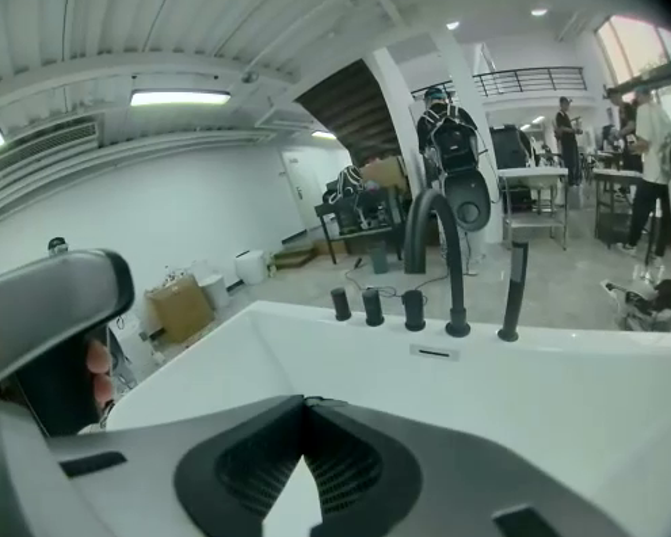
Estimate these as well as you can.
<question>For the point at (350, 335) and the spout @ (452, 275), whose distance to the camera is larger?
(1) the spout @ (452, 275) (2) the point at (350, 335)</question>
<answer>2</answer>
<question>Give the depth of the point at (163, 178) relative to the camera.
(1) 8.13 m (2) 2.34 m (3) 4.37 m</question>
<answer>2</answer>
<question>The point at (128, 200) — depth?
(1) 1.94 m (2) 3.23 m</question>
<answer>1</answer>
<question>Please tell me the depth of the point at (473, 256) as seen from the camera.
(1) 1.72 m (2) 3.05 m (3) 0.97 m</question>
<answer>1</answer>
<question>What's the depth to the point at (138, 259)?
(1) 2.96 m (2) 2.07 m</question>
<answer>2</answer>
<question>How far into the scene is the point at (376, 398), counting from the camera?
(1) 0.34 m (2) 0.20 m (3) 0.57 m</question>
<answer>3</answer>
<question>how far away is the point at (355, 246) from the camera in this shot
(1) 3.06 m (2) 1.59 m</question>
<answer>1</answer>
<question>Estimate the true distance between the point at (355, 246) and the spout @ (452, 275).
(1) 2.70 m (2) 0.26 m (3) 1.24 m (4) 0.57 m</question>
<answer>1</answer>
